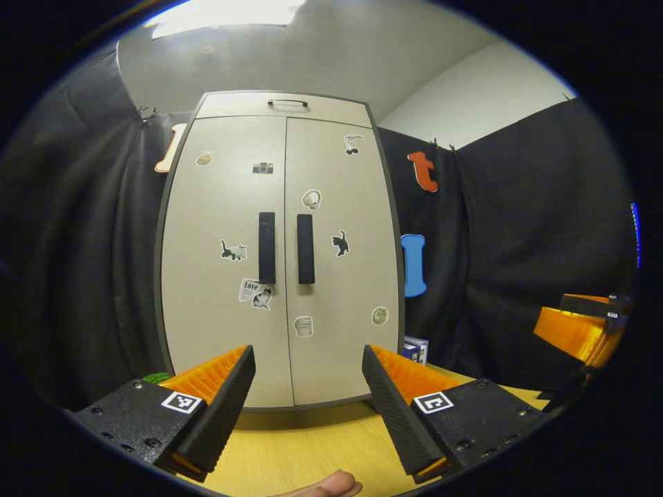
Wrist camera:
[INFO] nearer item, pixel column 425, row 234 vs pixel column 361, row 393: Pixel column 361, row 393.
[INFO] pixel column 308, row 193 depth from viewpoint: 46.4cm.
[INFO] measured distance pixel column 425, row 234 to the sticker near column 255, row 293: 96.4cm.
